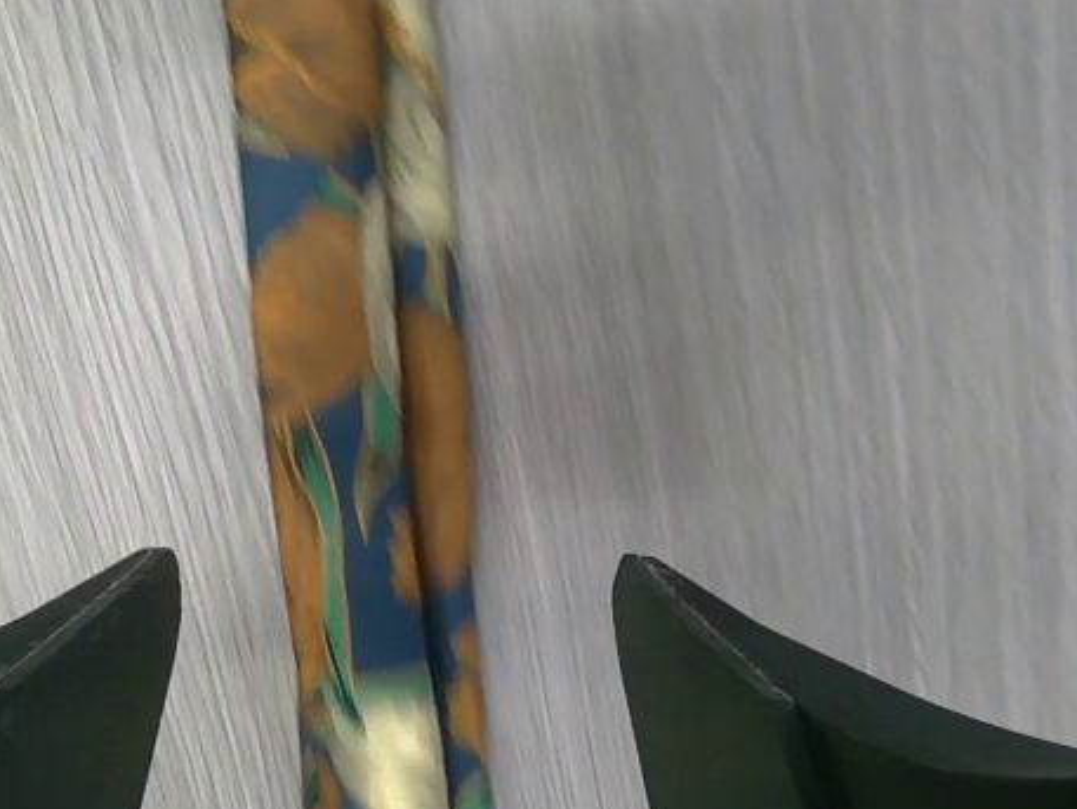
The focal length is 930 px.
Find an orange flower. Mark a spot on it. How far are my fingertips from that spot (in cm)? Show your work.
Where the fingertips would meet: pixel (391, 577), depth ≈ 14.9 cm
Orange flower: pixel (302, 8), depth ≈ 17.3 cm
Ahead = object depth − fingertip depth = 17.3 − 14.9 = 2.4 cm
Right of the fingertips ≈ -1.7 cm
Down from the fingertips ≈ -10.4 cm
Straight-line distance = √(ahead² + right² + down²) = √(2.4² + (-1.7)² + (-10.4)²) = 10.8 cm
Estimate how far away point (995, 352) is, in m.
0.196
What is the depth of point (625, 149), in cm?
19.0
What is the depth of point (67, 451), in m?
0.213
